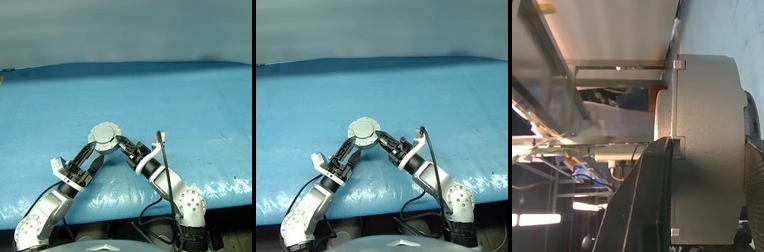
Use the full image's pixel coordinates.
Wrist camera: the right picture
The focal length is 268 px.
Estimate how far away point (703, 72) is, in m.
0.106
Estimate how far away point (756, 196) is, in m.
0.078
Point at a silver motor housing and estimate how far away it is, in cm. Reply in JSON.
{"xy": [707, 147], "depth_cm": 9.0}
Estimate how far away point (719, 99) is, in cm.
9.8
